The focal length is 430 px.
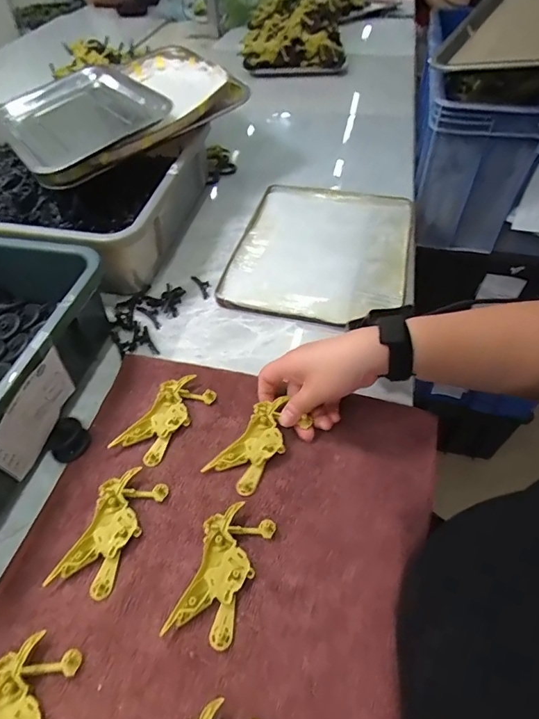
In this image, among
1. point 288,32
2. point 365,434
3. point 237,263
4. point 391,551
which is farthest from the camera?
point 288,32

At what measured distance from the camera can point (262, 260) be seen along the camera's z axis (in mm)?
595

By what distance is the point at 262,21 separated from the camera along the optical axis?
1.05 metres

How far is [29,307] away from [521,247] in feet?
2.48

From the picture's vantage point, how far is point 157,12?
1.44 m

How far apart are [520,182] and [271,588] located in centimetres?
66.8

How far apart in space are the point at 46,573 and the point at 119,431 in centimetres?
13.5

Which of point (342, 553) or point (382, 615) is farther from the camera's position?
point (342, 553)

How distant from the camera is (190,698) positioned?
28.8 cm

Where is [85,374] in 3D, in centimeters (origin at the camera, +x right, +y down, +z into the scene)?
(-20.5, 1.7, 47.6)

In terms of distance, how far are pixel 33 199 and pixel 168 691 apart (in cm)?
61.3

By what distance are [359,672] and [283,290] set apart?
0.40 m

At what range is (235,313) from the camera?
53.6cm

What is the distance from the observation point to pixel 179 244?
2.057ft

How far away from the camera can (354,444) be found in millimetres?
410

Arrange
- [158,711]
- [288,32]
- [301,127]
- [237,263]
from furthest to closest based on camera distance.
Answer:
[301,127]
[288,32]
[237,263]
[158,711]

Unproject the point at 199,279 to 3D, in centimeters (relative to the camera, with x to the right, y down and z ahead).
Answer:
(-9.5, -10.9, 58.3)

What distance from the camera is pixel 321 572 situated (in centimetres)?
33.6

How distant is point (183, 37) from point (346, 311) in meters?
1.30

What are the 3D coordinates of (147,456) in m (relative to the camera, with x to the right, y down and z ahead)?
(-0.115, 0.092, 0.405)

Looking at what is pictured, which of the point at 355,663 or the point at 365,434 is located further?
the point at 365,434

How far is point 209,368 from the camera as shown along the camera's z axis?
0.47 m

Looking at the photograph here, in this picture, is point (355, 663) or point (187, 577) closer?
point (355, 663)
